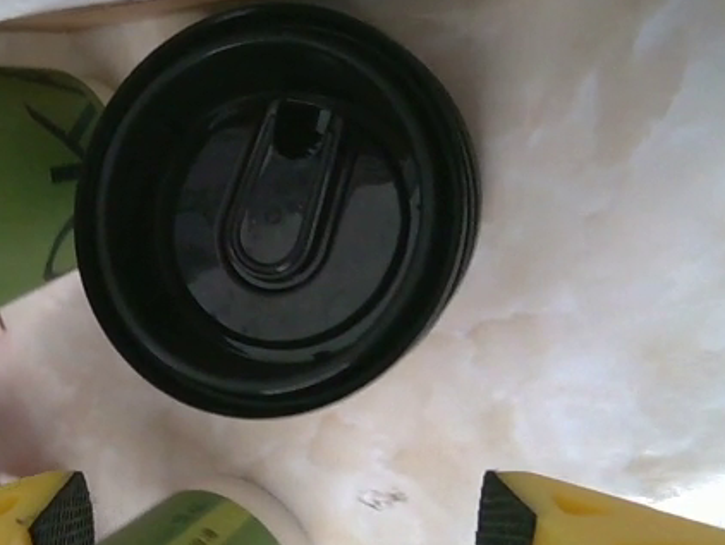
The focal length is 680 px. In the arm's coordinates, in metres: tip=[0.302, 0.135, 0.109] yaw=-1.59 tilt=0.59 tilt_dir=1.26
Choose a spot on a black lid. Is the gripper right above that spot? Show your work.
Black lid: pixel (279, 210)
Where the gripper would land: (491, 293)
Error right in the picture ≈ -0.043 m
Error up in the picture ≈ 0.023 m
Picture right, in the arm's axes = (cos(yaw), sin(yaw)) = (cos(-1.59), sin(-1.59)) = (-0.019, -1.000)
Picture up, in the arm's axes = (-sin(yaw), cos(yaw)) = (1.000, -0.019)
Move = error right · picture right + error up · picture up = -0.043 · (-0.019, -1.000) + 0.023 · (1.000, -0.019) = (0.024, 0.043) m
Target = tip + move = (0.302, 0.135) + (0.024, 0.043) = (0.326, 0.178) m
Length of the move = √(0.024² + 0.043²) = 0.049 m
Lined up (within 0.02 m)? 0.049 ≥ 0.02, so no
